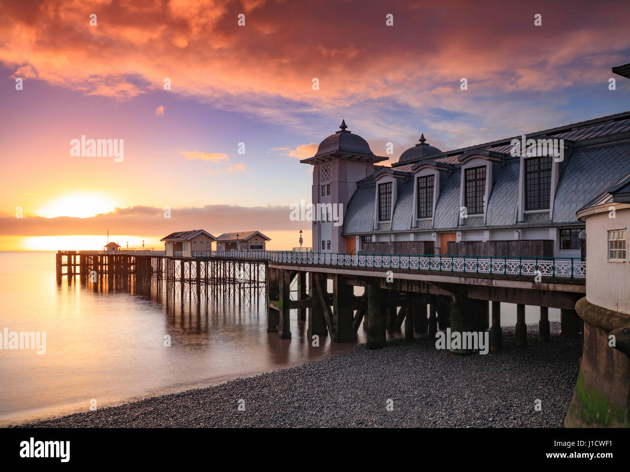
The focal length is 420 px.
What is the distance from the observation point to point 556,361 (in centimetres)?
1661

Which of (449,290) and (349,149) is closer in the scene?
(449,290)

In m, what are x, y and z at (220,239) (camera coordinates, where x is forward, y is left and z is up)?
(59.01, 13.37, -0.45)

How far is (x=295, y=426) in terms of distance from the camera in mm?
12908

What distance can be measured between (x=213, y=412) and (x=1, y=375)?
14576 millimetres

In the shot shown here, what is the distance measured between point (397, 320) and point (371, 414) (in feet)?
52.9

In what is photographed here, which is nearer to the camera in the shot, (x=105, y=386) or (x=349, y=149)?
(x=105, y=386)

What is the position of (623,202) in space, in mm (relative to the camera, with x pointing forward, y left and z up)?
(8808, -6511, 715)

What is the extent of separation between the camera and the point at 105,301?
52.0 metres

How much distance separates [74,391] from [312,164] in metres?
23.3

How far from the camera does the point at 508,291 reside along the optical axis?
15.8 m

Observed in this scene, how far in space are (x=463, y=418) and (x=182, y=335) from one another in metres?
24.2

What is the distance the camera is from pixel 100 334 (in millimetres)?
32771

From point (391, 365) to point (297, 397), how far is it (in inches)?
202

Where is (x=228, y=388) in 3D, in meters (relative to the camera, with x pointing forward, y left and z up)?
(17.39, 3.59, -6.35)

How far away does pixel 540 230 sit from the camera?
63.5 ft

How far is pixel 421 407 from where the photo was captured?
13287 mm

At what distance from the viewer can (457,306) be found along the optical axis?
17.3m

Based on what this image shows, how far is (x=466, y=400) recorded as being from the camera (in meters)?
13.3

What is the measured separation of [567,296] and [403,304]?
13.4 meters
